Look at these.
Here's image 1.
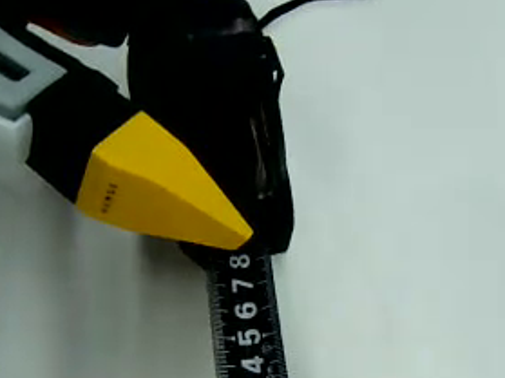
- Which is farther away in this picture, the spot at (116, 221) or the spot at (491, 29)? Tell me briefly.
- I'd go with the spot at (491, 29).
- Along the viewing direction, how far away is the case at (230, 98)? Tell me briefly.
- 108 millimeters.
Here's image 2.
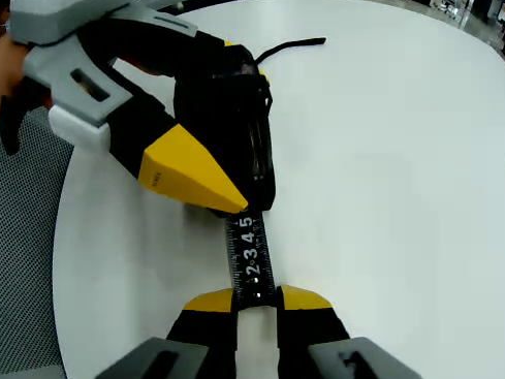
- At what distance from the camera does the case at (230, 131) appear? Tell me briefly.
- 96 millimeters from the camera.
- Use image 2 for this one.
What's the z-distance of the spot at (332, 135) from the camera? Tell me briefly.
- About 164 millimeters.
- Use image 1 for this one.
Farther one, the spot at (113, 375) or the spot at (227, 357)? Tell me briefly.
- The spot at (113, 375) lies farther out.
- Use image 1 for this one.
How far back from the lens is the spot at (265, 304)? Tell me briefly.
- Approximately 120 millimeters.
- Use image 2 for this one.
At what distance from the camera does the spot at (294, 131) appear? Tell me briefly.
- 169 millimeters, roughly.
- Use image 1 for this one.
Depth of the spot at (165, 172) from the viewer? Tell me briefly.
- I'd estimate 96 millimeters.
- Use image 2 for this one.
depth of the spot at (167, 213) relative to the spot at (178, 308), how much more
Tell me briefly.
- 29 millimeters, approximately.
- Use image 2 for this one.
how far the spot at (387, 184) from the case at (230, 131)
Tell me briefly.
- Roughly 123 millimeters.
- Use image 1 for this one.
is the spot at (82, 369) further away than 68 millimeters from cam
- Yes.
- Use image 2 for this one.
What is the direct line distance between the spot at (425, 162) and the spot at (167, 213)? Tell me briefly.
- Best guess: 217 millimeters.
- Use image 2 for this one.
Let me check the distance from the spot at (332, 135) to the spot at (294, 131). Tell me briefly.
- The distance is about 31 millimeters.
